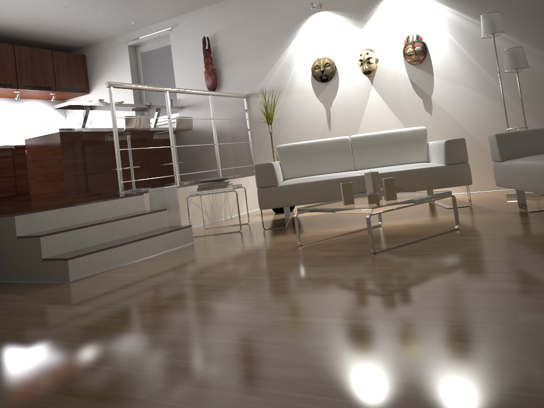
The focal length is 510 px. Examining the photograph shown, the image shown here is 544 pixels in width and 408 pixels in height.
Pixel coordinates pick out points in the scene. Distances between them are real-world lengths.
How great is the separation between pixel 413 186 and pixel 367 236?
948 millimetres

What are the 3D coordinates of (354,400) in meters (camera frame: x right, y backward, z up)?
(0.19, -1.27, -0.45)

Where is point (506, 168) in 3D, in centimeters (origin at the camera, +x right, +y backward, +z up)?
(162, -350, 25)

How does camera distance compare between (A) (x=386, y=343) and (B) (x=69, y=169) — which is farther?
(B) (x=69, y=169)

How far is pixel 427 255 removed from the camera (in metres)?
2.69

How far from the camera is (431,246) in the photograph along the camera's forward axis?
9.48 feet

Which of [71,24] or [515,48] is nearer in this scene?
[515,48]

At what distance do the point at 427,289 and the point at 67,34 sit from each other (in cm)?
674

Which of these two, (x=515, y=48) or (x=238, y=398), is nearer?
(x=238, y=398)

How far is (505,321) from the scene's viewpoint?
1.64 meters

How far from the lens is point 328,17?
5.75m

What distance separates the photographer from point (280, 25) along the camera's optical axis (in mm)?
6083

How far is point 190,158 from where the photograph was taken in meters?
7.07

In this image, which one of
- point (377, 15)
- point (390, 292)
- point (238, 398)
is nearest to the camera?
point (238, 398)

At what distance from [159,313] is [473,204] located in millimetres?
3150

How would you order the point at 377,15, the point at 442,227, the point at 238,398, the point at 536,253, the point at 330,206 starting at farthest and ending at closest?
1. the point at 377,15
2. the point at 442,227
3. the point at 330,206
4. the point at 536,253
5. the point at 238,398

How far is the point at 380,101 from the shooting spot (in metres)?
5.60

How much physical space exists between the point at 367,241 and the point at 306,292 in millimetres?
1138

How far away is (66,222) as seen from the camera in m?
3.77

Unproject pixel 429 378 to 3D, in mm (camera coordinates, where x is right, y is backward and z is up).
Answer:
(390, -1331, -424)

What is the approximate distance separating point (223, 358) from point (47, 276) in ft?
6.91

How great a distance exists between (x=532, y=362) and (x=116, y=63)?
7.39 meters

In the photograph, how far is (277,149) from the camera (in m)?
4.95
